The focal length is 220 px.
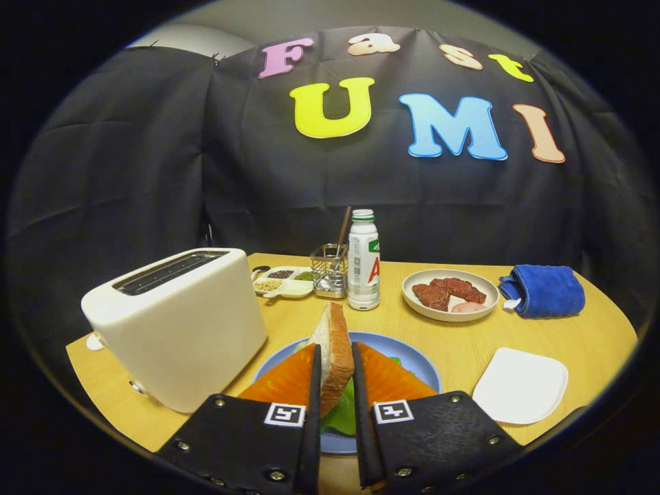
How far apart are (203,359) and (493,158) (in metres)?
0.88

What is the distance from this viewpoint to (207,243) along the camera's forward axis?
891 millimetres

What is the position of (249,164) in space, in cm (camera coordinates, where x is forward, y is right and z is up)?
(73.3, -30.2, 35.4)

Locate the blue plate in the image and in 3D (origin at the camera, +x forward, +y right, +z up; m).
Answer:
[412,357], at (0.212, 0.094, -0.145)

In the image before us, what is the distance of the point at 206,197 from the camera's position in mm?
831

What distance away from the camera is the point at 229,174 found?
0.76 m

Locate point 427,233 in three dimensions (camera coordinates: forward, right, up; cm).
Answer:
(64.3, 30.3, 5.2)

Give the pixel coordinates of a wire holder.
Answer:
(329,269)

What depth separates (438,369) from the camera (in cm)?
20.8

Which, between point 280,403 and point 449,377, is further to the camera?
point 449,377

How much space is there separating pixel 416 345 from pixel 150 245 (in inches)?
34.41

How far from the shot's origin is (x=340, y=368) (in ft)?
0.32

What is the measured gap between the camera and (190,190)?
2.490 ft

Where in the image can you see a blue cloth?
(542,290)

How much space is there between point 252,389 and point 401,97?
85.1cm

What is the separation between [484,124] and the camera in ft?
1.56

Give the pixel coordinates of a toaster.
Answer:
(179, 323)

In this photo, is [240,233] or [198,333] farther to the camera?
[240,233]

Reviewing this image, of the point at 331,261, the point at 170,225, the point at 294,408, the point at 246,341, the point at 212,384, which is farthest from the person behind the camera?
the point at 170,225

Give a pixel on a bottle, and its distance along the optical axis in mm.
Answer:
(364, 259), 364 mm

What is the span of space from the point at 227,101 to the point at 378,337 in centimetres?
109.4

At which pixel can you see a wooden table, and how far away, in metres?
(452, 346), 0.245 metres

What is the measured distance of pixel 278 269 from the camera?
23.31 inches
